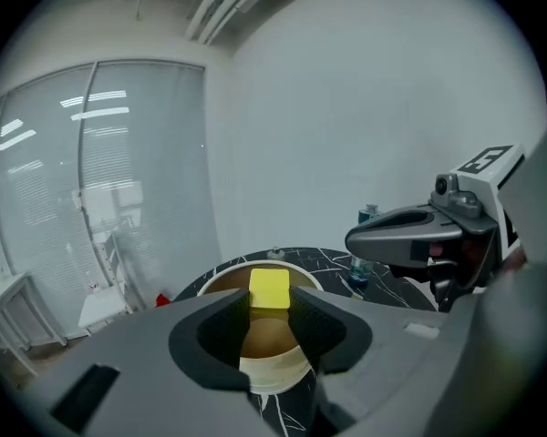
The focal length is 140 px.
**Question:** How much distance separates the camera from pixel [246, 216]? Tell me briefly.
**Answer:** Along the camera's viewing axis, pixel [246, 216] is 111.5 cm out.

**Question:** please estimate depth for pixel [192, 133]
Tell me briefly.
**Answer:** The range from the camera to pixel [192, 133] is 98.8 cm.

**Question:** How far back is pixel [211, 232] relative to pixel [223, 305], as seen by the camera? Tell me briefly.
**Answer:** From the camera, pixel [211, 232] is more distant than pixel [223, 305] by 119.0 cm.

**Question:** From where this photo was taken, how far away is pixel [308, 310]? Tell me briefly.
**Answer:** The estimated depth of pixel [308, 310] from the camera is 7.8 cm.

**Question:** Is the separation between pixel [341, 201] and the camera under 30 cm? Return a boolean.
**Answer:** False

**Question:** In this picture, how far from the camera is pixel [184, 114]? Tell me briefly.
**Answer:** Pixel [184, 114] is at a depth of 89.8 cm.

**Question:** Q: distance between pixel [223, 305] and pixel [341, 201]? Tell me briefly.
**Answer:** The distance from pixel [223, 305] to pixel [341, 201] is 69.7 cm.

